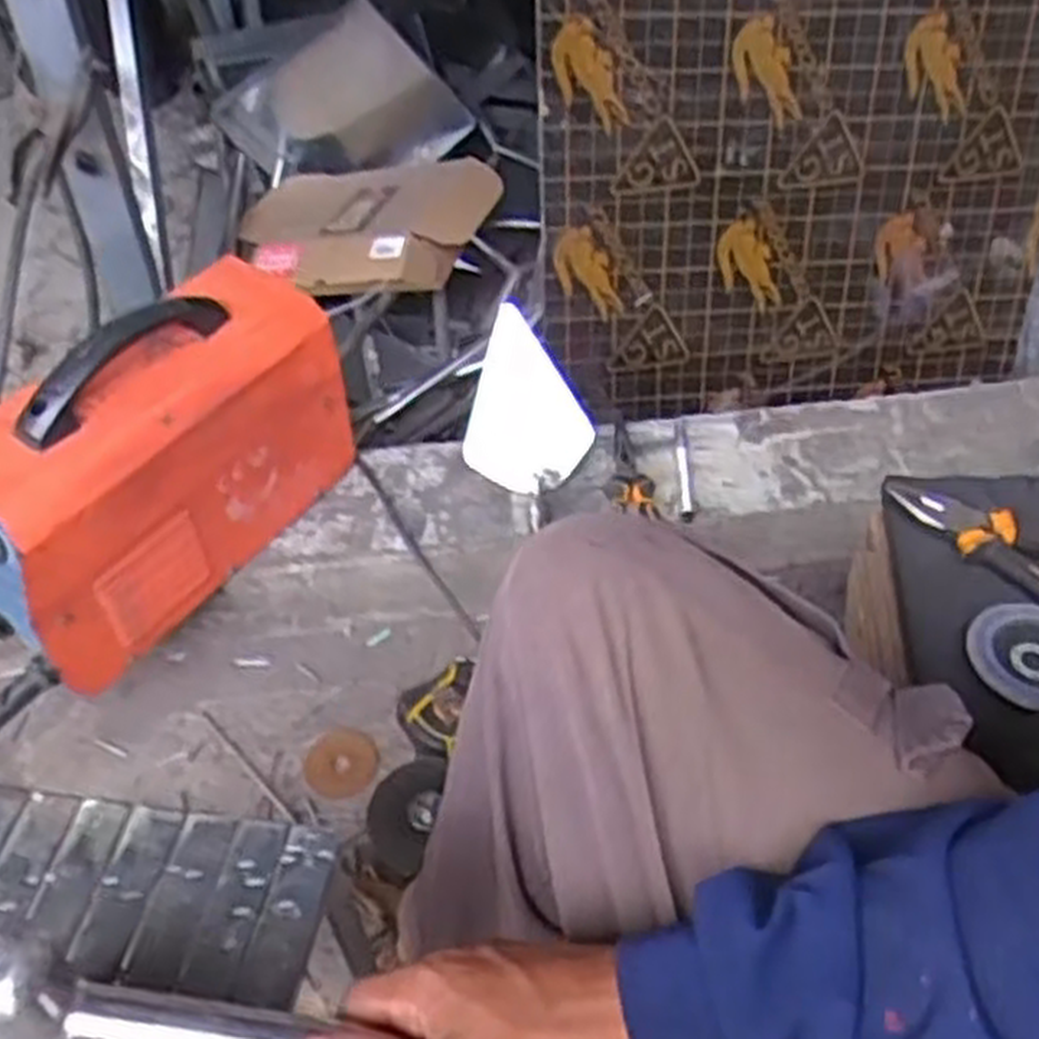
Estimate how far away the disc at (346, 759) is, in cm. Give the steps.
Edges: (301, 763), (380, 763)
Real size ~ 7.0 cm
Size in pixels = 380 - 301 = 79 px
Focal length ~ 1090 px
Distance = focal length * real size / size in pixels = 1090 * 7.0 / 79 = 96.6 cm
